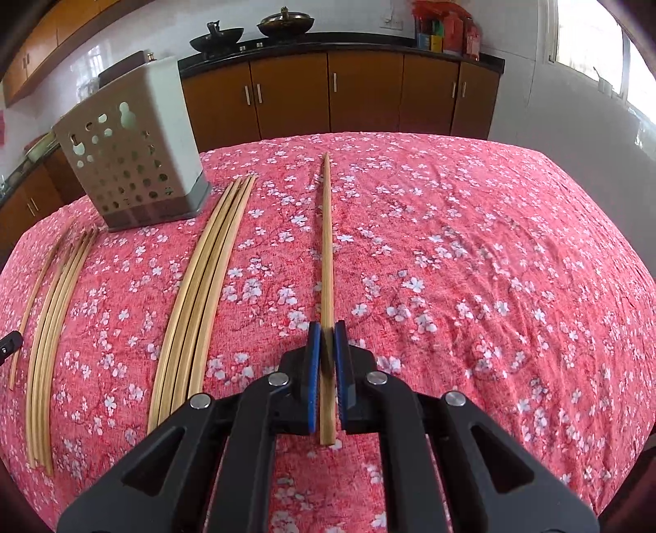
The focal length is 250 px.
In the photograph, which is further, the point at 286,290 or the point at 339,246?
the point at 339,246

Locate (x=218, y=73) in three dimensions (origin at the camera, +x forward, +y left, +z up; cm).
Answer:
(83.5, 50.3, 89.5)

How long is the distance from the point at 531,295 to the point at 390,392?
143 mm

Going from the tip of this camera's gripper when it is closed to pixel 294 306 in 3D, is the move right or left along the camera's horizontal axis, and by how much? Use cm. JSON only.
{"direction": "left", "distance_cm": 1.9}

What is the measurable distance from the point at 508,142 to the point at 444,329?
173.8 cm

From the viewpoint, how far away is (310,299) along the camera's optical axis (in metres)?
0.14

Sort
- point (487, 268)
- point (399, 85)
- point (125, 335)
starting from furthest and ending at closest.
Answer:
1. point (399, 85)
2. point (487, 268)
3. point (125, 335)

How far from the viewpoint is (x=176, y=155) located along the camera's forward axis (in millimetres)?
157

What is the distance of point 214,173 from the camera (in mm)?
244

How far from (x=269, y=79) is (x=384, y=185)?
1.12 m

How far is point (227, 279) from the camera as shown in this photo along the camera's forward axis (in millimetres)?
151

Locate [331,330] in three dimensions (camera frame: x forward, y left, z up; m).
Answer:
(0.124, -0.002, -0.032)

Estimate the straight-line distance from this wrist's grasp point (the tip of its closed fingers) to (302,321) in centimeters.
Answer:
1.6

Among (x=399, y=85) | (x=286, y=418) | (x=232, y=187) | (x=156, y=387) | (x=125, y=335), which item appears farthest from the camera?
(x=399, y=85)

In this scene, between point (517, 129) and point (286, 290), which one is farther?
point (517, 129)

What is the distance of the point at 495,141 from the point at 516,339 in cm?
179.9

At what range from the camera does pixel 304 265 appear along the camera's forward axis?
15.7 centimetres

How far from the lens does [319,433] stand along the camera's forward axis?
0.310 ft

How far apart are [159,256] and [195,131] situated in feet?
3.99

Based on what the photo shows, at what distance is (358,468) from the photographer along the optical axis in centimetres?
8.3

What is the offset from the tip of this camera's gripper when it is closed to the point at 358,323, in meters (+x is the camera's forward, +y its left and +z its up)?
(0.002, -0.015, 0.007)

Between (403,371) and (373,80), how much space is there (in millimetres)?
1360

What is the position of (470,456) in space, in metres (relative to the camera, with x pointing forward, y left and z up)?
(0.038, -0.032, -0.043)

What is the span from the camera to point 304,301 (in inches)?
5.49

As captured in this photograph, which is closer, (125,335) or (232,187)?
(125,335)

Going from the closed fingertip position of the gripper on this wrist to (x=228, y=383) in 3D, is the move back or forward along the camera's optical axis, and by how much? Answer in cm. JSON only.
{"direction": "back", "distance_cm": 2.0}

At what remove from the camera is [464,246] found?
0.16 meters
